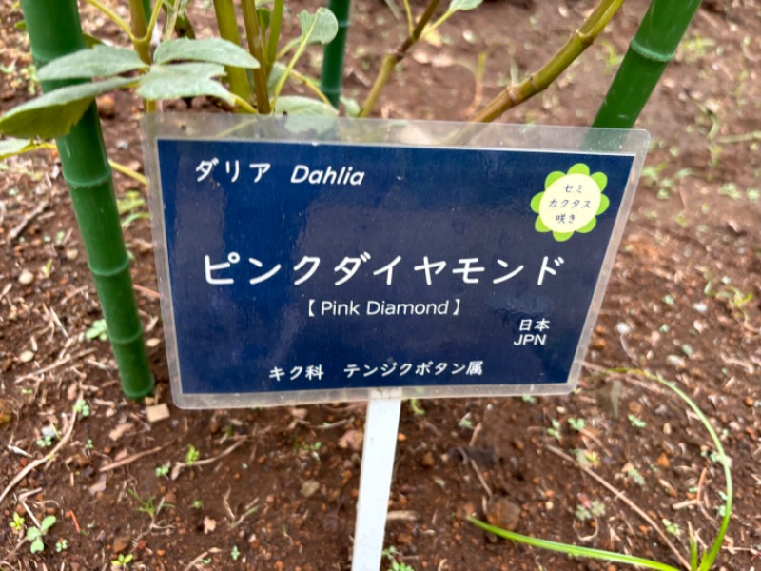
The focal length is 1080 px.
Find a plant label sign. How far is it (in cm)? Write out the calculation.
Pixel: (381, 255)
Edge pixels: (161, 266), (617, 244)
Apparent span = √((617 − 161)² + (266 − 244)²) = 457 px
True span ≈ 22.1 cm
Depth = focal length × true span / apparent span = 1080 × 22.1 / 457 = 52.2 cm
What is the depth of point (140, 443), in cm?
68.1
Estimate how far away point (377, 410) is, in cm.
57.5
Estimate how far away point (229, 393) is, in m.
0.555
